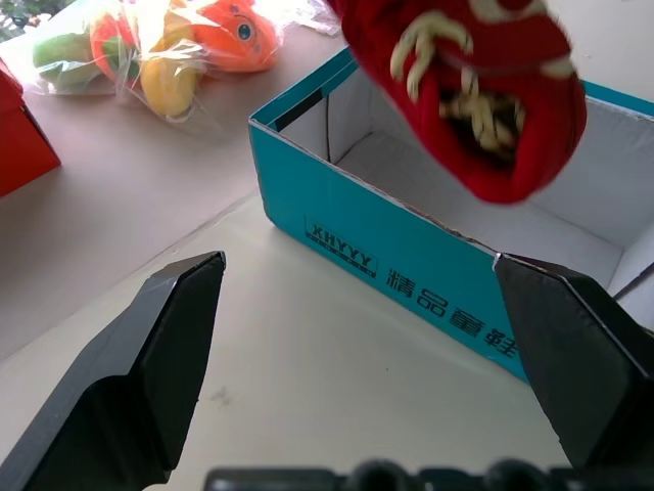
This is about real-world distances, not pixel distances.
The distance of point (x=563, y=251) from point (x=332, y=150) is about 170 millimeters.
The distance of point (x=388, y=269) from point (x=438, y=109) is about 116 millimeters.
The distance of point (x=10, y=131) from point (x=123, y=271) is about 130 millimeters.
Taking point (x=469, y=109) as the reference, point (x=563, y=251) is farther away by 132 millimeters.
